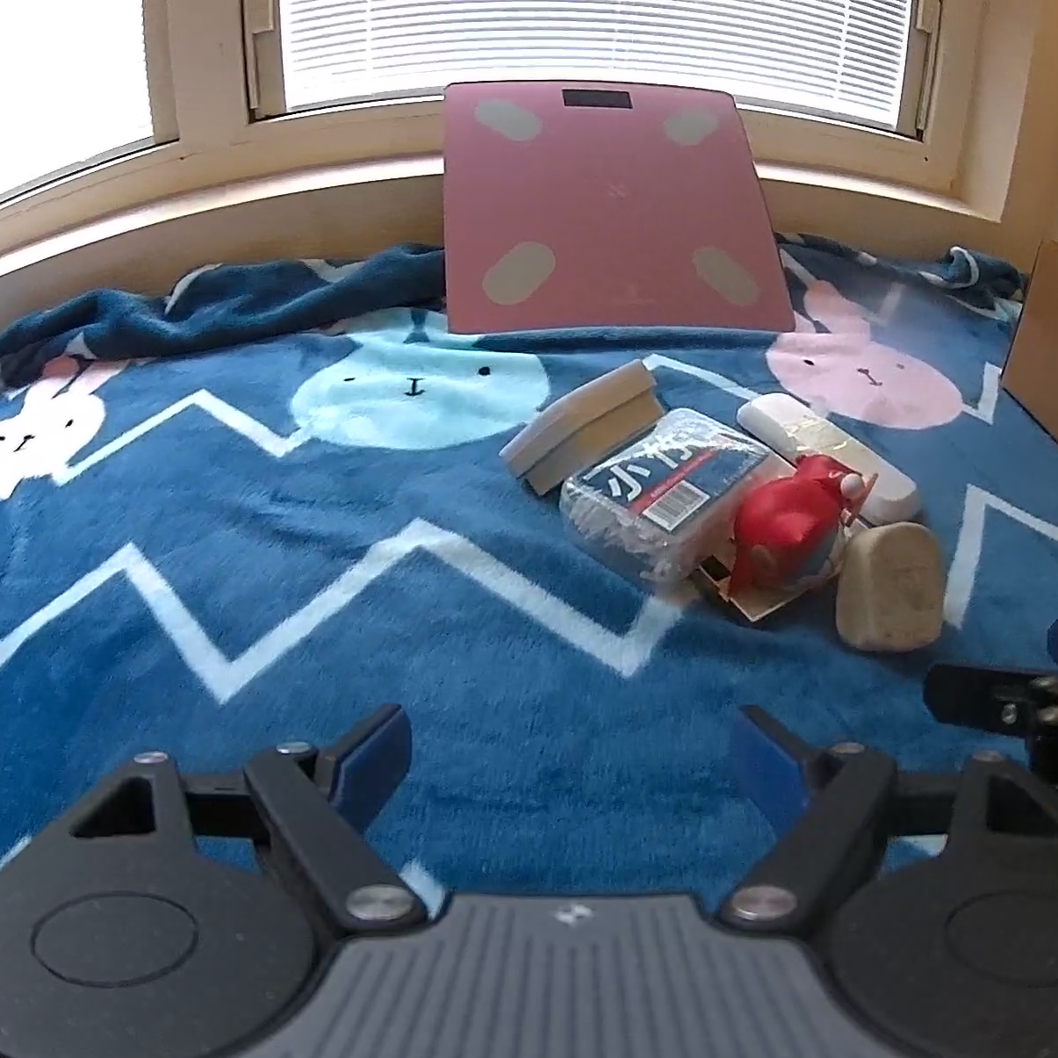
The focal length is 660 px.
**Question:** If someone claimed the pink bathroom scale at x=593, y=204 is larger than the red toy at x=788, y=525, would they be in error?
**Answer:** No.

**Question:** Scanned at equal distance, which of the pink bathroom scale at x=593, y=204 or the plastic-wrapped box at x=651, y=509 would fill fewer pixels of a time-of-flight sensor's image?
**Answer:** The plastic-wrapped box.

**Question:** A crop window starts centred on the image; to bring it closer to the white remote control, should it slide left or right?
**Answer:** Right.

